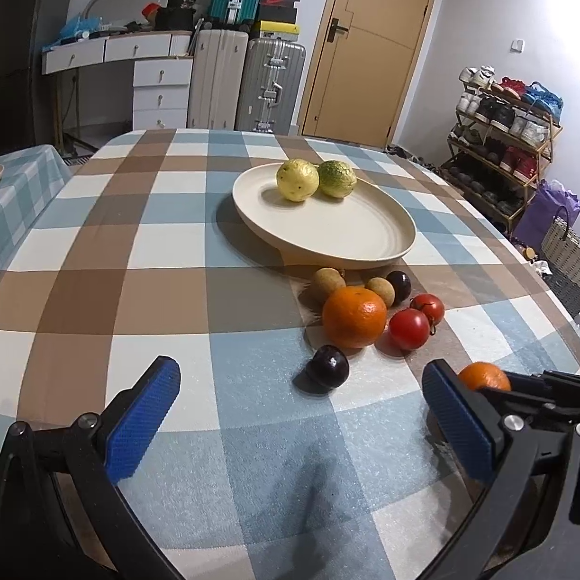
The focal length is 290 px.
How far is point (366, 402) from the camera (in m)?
0.185
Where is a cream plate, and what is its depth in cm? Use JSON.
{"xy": [365, 229], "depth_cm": 35.4}
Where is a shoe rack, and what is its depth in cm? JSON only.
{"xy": [465, 122], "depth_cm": 176.0}
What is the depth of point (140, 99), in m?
1.429
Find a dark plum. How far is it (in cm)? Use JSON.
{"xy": [328, 367], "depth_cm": 17.8}
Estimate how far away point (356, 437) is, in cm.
16.4
